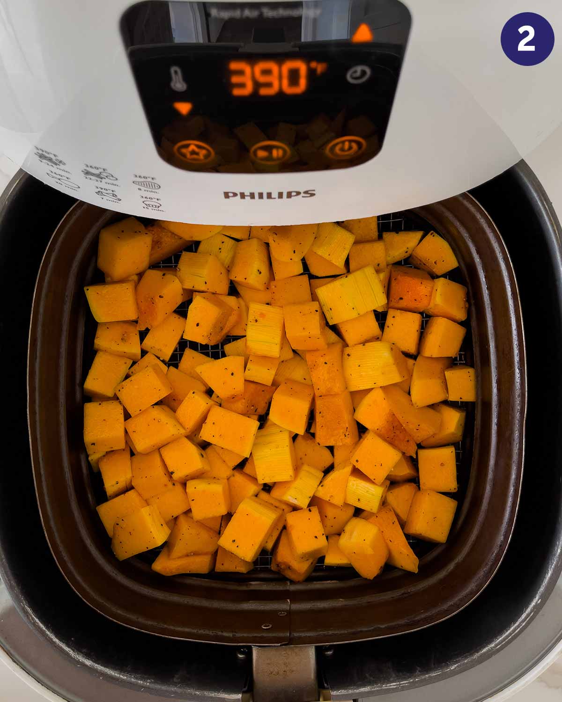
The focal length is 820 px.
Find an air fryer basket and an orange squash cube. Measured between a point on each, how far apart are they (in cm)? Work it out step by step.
Air fryer basket: pixel (274, 595), depth ≈ 37.5 cm
Orange squash cube: pixel (364, 547), depth ≈ 37.1 cm
Difference in the image plane ≈ 4.7 cm
Depth difference = 37.5 - 37.1 = 0.4 cm
Total distance = √(difference in the image plane² + depth difference²) = √(4.7² + 0.4²) = 4.7 cm
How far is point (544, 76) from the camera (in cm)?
23.5
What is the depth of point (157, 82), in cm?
23.2
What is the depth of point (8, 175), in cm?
32.1
